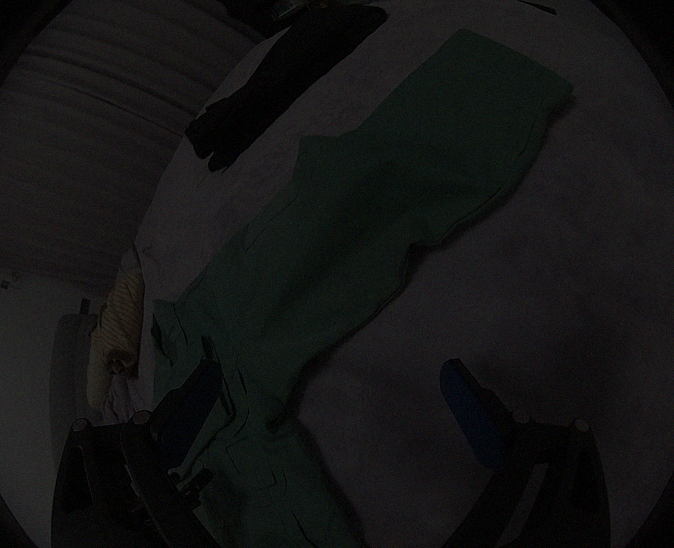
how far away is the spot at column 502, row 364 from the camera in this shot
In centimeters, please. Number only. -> 11.6
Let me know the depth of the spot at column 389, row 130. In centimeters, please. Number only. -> 19.1
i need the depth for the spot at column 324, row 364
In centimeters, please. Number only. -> 19.9
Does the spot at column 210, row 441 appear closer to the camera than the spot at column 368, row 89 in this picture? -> no
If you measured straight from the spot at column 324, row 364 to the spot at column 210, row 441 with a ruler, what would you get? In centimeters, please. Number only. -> 24.1
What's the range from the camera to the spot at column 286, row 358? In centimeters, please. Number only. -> 21.1
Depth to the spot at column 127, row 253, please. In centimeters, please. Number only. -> 104.6
